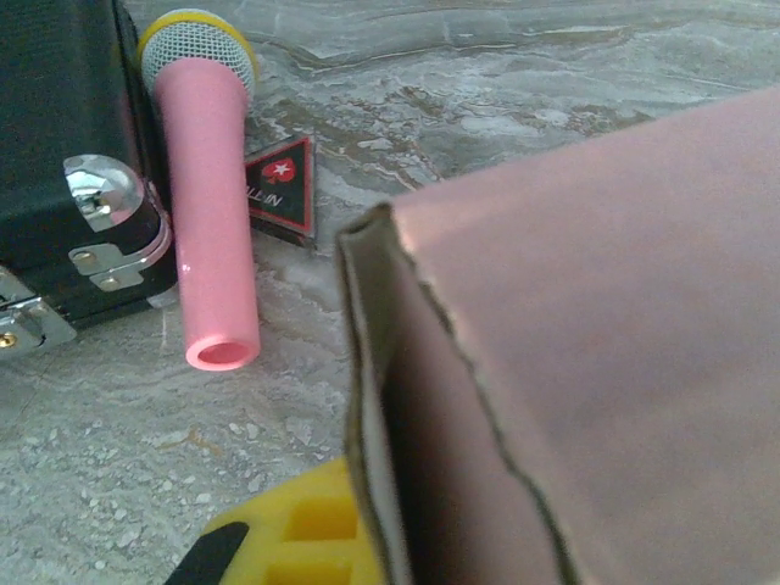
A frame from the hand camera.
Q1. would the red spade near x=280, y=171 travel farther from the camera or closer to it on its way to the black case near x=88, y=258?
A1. closer

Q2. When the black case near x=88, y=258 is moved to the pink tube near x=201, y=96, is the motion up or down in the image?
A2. up

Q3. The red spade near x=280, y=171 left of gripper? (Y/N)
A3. Y

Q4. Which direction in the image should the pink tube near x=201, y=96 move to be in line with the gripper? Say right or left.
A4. right

